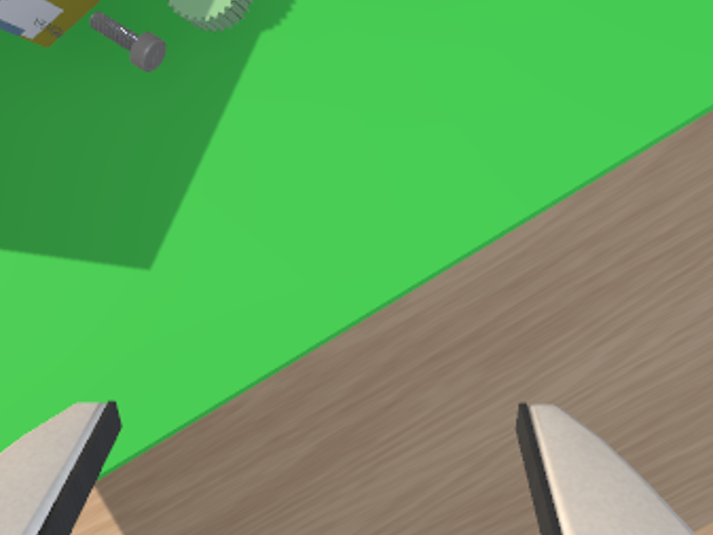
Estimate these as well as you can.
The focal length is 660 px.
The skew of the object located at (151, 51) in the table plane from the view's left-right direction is 32 degrees.
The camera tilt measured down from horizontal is 79 degrees.
